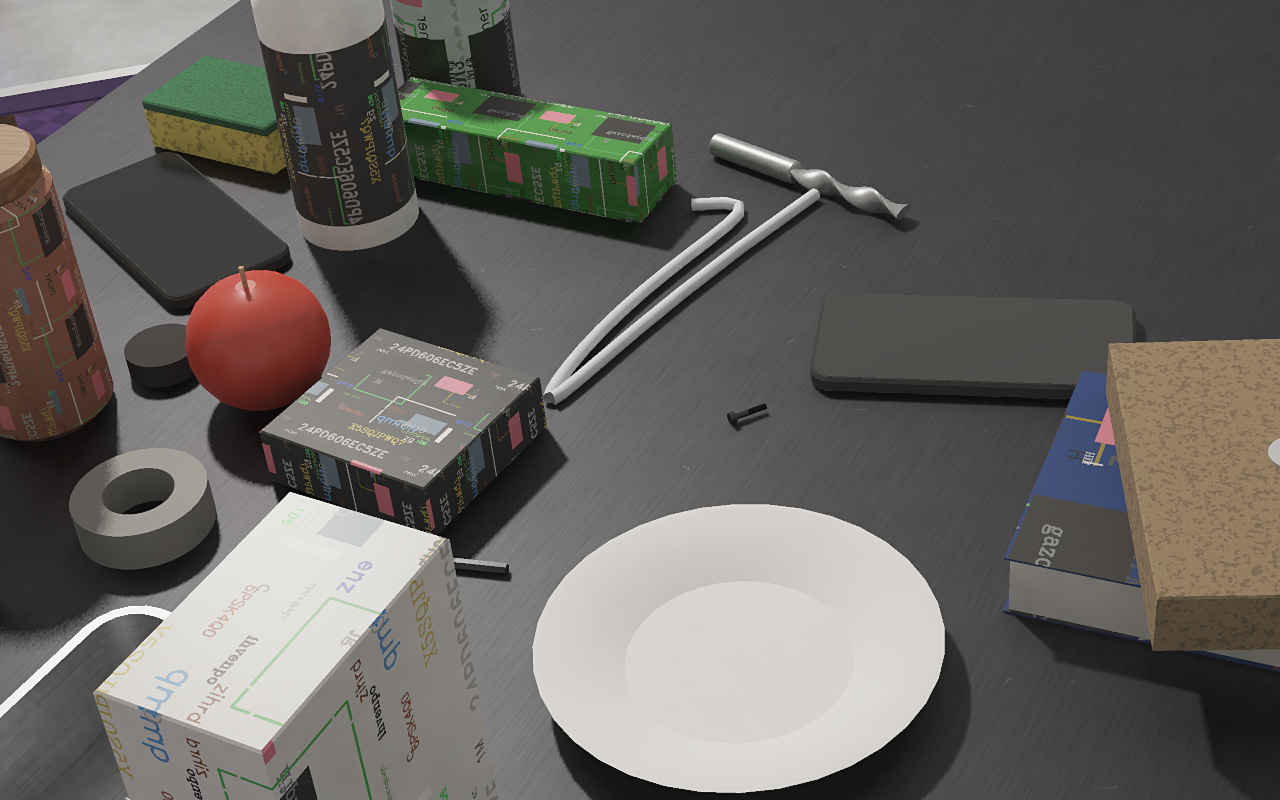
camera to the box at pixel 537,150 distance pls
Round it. Around 108 cm.
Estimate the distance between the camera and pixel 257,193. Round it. Roughly 114 cm from the viewpoint.
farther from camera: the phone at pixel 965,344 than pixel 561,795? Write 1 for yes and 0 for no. 1
